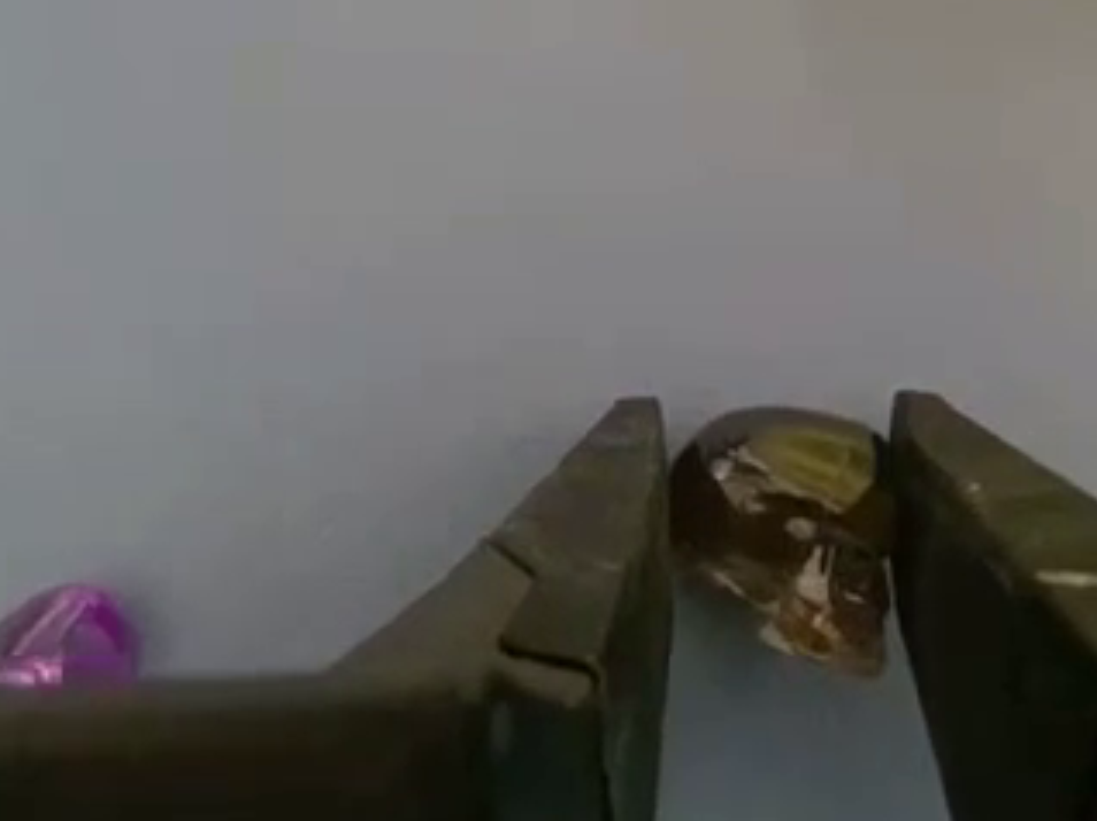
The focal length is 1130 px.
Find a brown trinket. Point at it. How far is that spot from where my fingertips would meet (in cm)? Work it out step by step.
Where the fingertips would meet: at (772, 472), depth ≈ 10.9 cm
Brown trinket: at (791, 536), depth ≈ 10.1 cm
Forward = object depth - fingertip depth = 10.1 - 10.9 = -0.8 cm
Right of the fingertips ≈ 0.1 cm
Down from the fingertips ≈ 0.4 cm
Straight-line distance = √(forward² + right² + down²) = √((-0.8)² + 0.1² + 0.4²) = 0.9 cm
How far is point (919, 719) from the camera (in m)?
0.110
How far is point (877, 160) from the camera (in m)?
0.124
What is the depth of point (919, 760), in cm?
10.9
